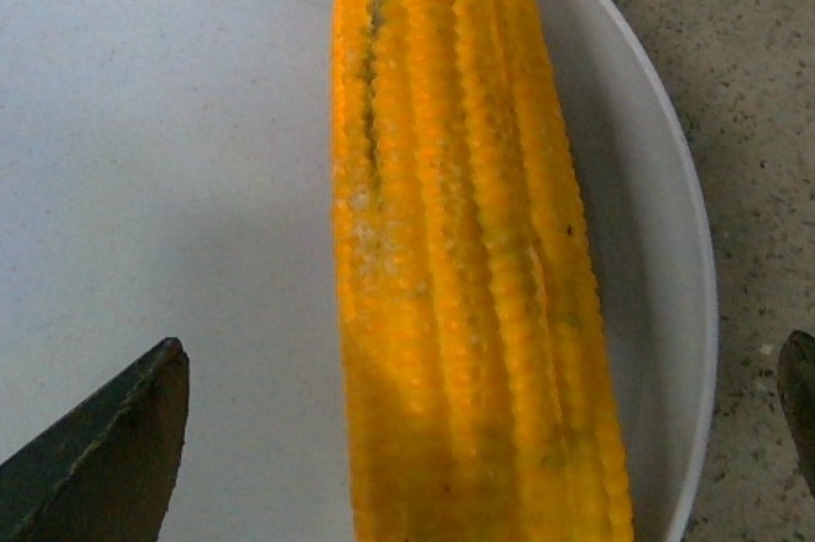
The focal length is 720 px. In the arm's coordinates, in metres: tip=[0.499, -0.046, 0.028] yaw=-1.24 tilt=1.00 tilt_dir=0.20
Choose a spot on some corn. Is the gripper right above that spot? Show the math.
Corn: pixel (467, 261)
Spot straight below the gripper: (452, 376)
Gap right in the image ≈ 0.002 m
Gap up in the image ≈ 0.018 m
Image right, in the arm's axes = (cos(yaw), sin(yaw)) = (cos(-1.24), sin(-1.24)) = (0.325, -0.946)
Image up, in the arm's axes = (-sin(yaw), cos(yaw)) = (0.946, 0.325)
Move = gap right × image right + gap up × image up = 0.002 × (0.325, -0.946) + 0.018 × (0.946, 0.325) = (0.018, 0.004) m
Target = tip + move = (0.499, -0.046) + (0.018, 0.004) = (0.517, -0.042) m
Length of the move = √(0.018² + 0.004²) = 0.018 m
Lined up (within 0.02 m)? 0.018 < 0.02, so yes
